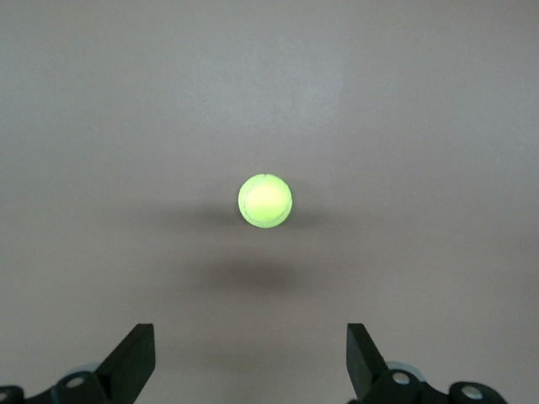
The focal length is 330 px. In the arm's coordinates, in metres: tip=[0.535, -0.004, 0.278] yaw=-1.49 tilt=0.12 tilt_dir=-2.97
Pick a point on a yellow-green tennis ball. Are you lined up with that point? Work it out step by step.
Yellow-green tennis ball: pixel (264, 198)
Spot straight below the gripper: (261, 219)
Error right in the picture ≈ 0.005 m
Error up in the picture ≈ 0.026 m
Picture right, in the arm's axes = (cos(yaw), sin(yaw)) = (cos(-1.49), sin(-1.49)) = (0.081, -0.997)
Picture up, in the arm's axes = (-sin(yaw), cos(yaw)) = (0.997, 0.081)
Move = error right × picture right + error up × picture up = 0.005 × (0.081, -0.997) + 0.026 × (0.997, 0.081) = (0.026, -0.003) m
Target = tip + move = (0.535, -0.004) + (0.026, -0.003) = (0.561, -0.007) m
Distance to move = √(0.026² + (-0.003)²) = 0.026 m
Lined up (within 0.02 m)? 0.026 ≥ 0.02, so no
